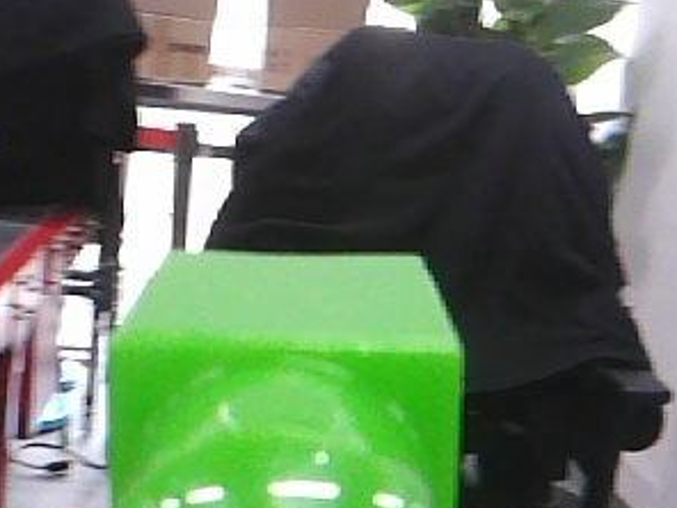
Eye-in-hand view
| the bright green block located at 280,346 camera distance (millimetres) | 99 |
| the spot at pixel 145,410 camera distance (millimetres) | 99 |
| the spot at pixel 179,424 camera distance (millimetres) | 92 |
| the spot at pixel 81,181 camera distance (millimetres) | 1914 |
| the spot at pixel 94,179 camera distance (millimetres) | 1925 |
| the spot at pixel 513,248 camera distance (millimetres) | 1734 |
